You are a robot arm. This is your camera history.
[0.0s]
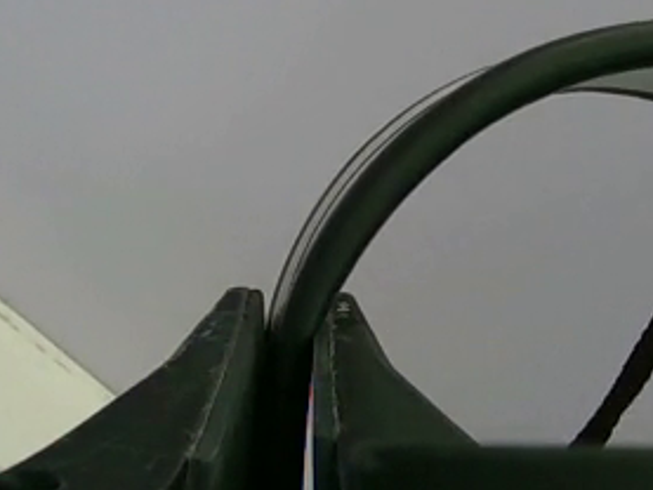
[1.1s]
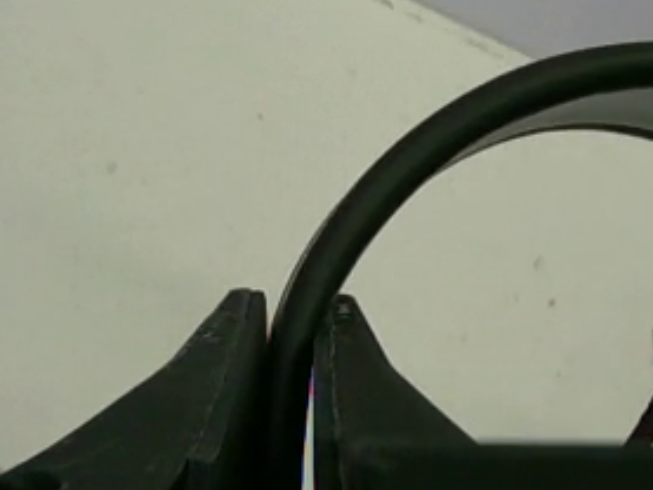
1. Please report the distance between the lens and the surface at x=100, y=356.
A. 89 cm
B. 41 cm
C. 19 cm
B. 41 cm
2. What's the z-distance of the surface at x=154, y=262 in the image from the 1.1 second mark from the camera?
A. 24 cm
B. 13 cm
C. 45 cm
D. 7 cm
C. 45 cm
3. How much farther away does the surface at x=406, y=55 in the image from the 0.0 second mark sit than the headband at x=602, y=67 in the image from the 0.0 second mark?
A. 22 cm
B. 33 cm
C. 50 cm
C. 50 cm
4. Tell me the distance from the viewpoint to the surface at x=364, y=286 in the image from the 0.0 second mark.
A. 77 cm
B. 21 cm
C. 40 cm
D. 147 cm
A. 77 cm
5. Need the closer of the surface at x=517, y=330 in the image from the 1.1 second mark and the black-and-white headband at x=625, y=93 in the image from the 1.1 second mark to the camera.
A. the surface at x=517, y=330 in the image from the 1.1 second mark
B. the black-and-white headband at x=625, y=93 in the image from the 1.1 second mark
B. the black-and-white headband at x=625, y=93 in the image from the 1.1 second mark
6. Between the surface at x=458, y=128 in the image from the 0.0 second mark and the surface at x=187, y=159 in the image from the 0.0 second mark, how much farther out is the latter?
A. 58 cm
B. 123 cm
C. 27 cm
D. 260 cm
A. 58 cm
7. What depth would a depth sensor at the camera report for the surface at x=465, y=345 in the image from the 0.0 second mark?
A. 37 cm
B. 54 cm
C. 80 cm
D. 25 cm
C. 80 cm
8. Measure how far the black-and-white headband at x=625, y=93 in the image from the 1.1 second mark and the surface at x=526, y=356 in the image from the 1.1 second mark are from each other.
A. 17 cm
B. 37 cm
B. 37 cm
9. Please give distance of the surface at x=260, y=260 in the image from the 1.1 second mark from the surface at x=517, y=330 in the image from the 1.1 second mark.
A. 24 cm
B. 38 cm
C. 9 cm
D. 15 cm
D. 15 cm
